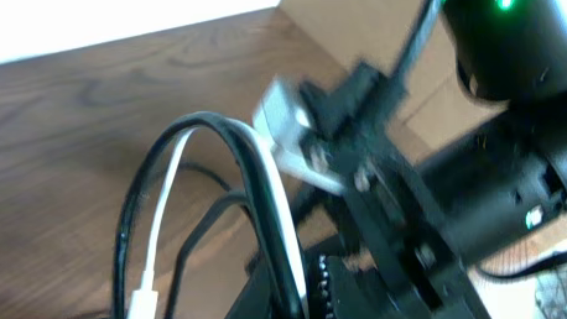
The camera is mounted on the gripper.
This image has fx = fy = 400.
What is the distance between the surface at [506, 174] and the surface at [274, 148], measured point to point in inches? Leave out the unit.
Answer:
4.0
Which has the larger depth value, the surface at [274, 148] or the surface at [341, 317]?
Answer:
surface at [274, 148]
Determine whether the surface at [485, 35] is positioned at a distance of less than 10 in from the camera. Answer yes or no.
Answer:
yes
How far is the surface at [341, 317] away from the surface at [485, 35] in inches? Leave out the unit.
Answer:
5.3
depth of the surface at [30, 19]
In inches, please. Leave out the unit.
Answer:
19.1
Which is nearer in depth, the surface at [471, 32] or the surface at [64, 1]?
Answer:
surface at [471, 32]
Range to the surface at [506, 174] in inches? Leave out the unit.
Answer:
6.7
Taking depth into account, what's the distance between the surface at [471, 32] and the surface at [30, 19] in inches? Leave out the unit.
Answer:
20.3
